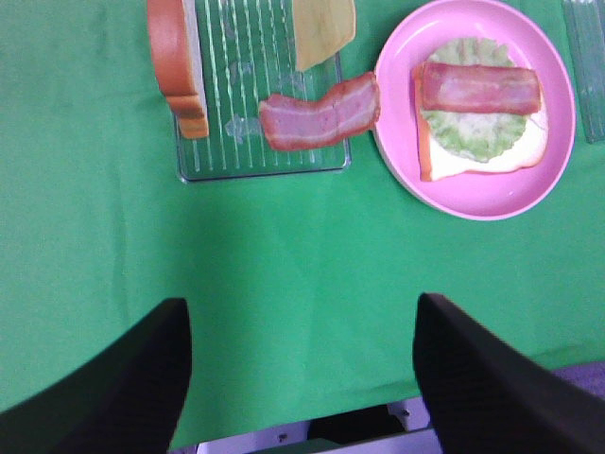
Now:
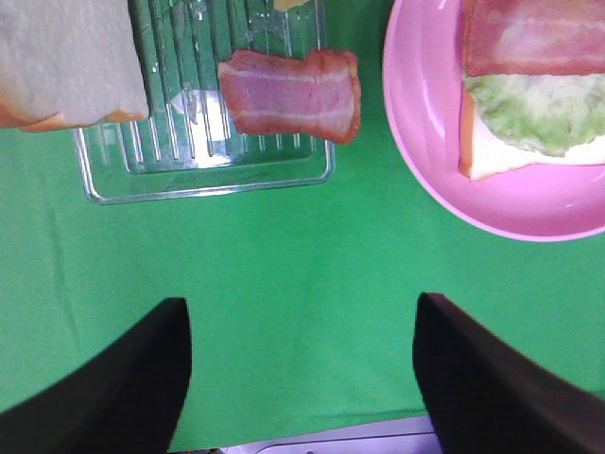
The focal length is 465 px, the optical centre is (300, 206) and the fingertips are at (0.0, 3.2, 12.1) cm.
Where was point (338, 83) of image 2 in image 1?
[359, 95]
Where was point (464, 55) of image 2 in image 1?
[420, 99]
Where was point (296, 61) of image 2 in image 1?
[311, 103]
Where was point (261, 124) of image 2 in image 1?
[288, 143]
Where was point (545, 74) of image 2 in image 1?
[468, 112]
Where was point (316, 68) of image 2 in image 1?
[336, 95]
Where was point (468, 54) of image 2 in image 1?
[423, 96]
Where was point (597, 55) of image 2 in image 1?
[496, 102]
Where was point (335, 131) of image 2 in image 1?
[357, 126]
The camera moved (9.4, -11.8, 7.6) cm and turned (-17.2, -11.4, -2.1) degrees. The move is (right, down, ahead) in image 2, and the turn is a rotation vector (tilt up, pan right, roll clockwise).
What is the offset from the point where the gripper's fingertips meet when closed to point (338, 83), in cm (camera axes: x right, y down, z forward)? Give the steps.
Match in image 1: (359, 95)
Lens distortion: small
Corrected for the turn = (359, 95) rotated by (17.2, 11.4, 2.1) degrees = (480, -76)
Shift in y = -76 - 83 = -159 px
Pixels from centre = -76 - 206 = -282 px
Depth = (focal length * move down - pixels from centre * move ahead) / shift = (465 * (-11.8) - (-282) * 7.6) / (-159) = (-5487 - (-2143.2)) / (-159) = -3343.8 / (-159) = 21.0 cm
Right of the camera = (x - centre x) * depth / focal length = (338 - 300) * 21.0 / 465 = 1.7 cm
Down from the camera = (y - centre y) * depth / focal length = (83 - 206) * 21.0 / 465 = -5.6 cm
Offset = (right, down, depth) - fingertips = (1.7, -5.6, 21.0) - (0.0, 3.2, 12.1) = (1.7, -8.8, 8.9) cm
If I closed now, would that point be between the fingertips? no
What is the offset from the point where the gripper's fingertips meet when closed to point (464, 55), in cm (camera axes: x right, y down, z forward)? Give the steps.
Match in image 1: (420, 99)
Lens distortion: small
Corrected for the turn = (420, 99) rotated by (17.2, 11.4, 2.1) degrees = (558, -74)
Shift in y = -74 - 55 = -129 px
Pixels from centre = -74 - 206 = -280 px
Depth = (focal length * move down - pixels from centre * move ahead) / shift = (465 * (-11.8) - (-280) * 7.6) / (-129) = (-5487 - (-2128)) / (-129) = -3359 / (-129) = 26.0 cm
Right of the camera ~ 9.1 cm
Down from the camera ~ -8.3 cm
Offset = (right, down, depth) - fingertips = (9.1, -8.3, 26.0) - (0.0, 3.2, 12.1) = (9.1, -11.5, 13.9) cm
If I closed now, would that point be between the fingertips? no
